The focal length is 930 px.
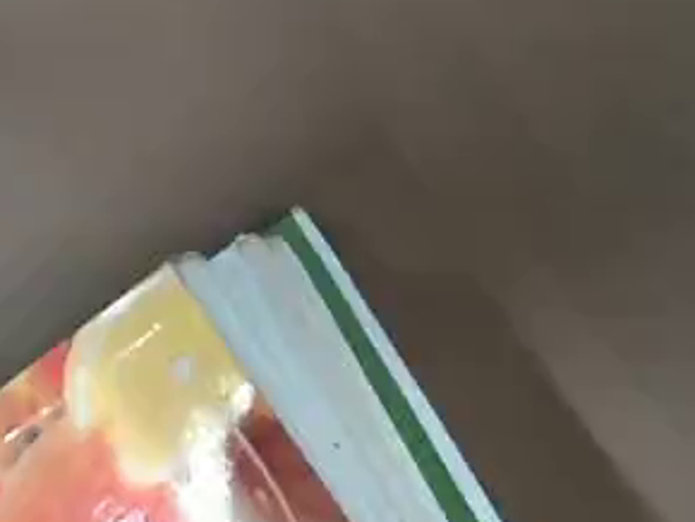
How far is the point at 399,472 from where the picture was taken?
0.578ft

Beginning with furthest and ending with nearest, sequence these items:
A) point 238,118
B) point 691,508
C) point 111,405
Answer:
point 238,118
point 691,508
point 111,405

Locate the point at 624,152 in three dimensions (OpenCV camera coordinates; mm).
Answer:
(55, -22, 190)

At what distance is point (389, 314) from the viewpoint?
203 millimetres

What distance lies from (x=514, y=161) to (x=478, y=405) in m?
0.05

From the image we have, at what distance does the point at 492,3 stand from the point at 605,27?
23 millimetres

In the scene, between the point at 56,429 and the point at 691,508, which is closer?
the point at 56,429

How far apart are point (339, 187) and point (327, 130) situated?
1.3 centimetres

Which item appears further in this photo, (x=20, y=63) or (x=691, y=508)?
(x=20, y=63)

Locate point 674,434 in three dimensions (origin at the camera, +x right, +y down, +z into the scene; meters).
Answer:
(0.065, 0.035, 0.189)

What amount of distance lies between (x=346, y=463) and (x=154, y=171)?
0.09 meters

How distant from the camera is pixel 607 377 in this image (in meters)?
0.19

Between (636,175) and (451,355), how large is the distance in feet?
0.17

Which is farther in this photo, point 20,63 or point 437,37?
point 20,63

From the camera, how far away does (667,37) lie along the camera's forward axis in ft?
0.61

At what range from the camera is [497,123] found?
19.6 cm

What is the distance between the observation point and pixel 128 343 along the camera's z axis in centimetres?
16.0

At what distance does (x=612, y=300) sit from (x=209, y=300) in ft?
0.27

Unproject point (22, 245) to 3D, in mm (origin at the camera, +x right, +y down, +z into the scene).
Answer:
(-81, -4, 227)

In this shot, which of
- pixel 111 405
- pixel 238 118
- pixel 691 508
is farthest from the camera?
pixel 238 118

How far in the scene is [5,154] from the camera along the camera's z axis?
0.23m

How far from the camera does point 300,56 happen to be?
0.679 feet

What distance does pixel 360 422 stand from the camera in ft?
0.57
